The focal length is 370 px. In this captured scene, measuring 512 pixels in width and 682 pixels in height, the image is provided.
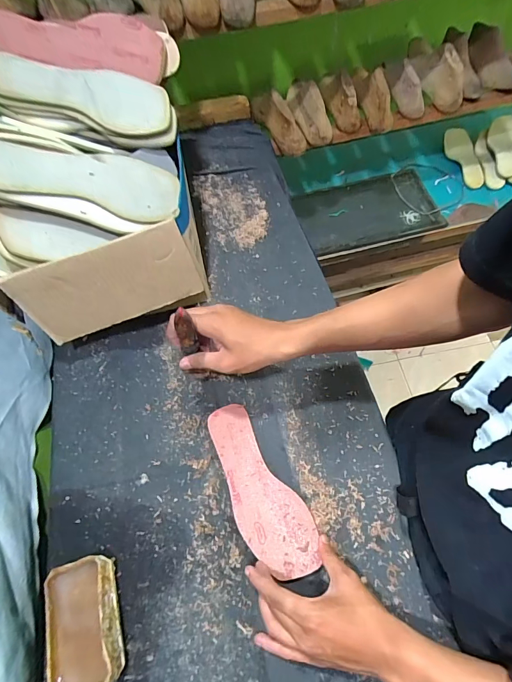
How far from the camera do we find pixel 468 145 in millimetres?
1182

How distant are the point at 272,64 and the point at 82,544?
1157 mm

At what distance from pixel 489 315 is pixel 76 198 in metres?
0.518

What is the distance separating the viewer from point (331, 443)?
498 mm

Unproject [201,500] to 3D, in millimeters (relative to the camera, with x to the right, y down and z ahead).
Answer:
(-73, 221, 498)

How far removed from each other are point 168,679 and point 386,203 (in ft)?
3.824

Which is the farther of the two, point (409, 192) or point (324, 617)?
point (409, 192)

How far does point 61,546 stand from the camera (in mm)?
468

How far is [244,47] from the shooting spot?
955 millimetres

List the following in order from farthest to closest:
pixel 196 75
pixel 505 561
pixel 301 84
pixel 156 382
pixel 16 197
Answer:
pixel 196 75
pixel 301 84
pixel 156 382
pixel 16 197
pixel 505 561

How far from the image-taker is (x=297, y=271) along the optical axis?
2.162 feet

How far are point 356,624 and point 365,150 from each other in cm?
126.1

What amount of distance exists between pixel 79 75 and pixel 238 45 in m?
0.547

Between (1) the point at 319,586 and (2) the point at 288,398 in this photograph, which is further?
(2) the point at 288,398

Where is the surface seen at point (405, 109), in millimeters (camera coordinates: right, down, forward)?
(348, -527, 877)

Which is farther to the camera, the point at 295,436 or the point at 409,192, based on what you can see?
the point at 409,192

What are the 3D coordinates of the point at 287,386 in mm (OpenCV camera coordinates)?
(50, 71, 554)

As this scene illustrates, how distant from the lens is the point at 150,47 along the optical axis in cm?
57.3

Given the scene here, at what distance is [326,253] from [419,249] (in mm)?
426

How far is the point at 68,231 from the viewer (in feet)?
1.758

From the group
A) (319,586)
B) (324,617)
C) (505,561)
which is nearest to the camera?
(505,561)

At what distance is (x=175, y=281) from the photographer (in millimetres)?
557

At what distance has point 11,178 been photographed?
495mm
